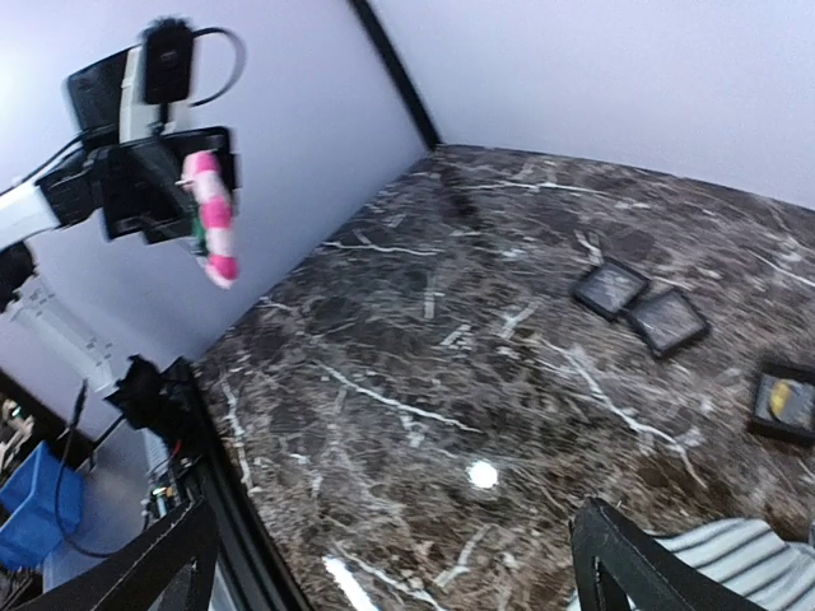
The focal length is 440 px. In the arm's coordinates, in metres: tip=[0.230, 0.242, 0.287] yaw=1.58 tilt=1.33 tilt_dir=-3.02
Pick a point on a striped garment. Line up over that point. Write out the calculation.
Striped garment: pixel (740, 553)
Spot straight below the gripper: below the image
Gap right in the image ≈ 0.155 m
Gap up in the image ≈ 0.006 m
Image right, in the arm's axes = (cos(yaw), sin(yaw)) = (cos(1.58), sin(1.58)) = (-0.009, 1.000)
Image up, in the arm's axes = (-sin(yaw), cos(yaw)) = (-1.000, -0.009)
Move = gap right × image right + gap up × image up = 0.155 × (-0.009, 1.000) + 0.006 × (-1.000, -0.009) = (-0.007, 0.155) m
New position = tip + move = (0.230, 0.242) + (-0.007, 0.155) = (0.223, 0.397) m
Length of the move = √((-0.007)² + 0.155²) = 0.155 m
Lined up to begin with (within 0.02 m)? 0.155 ≥ 0.02, so no
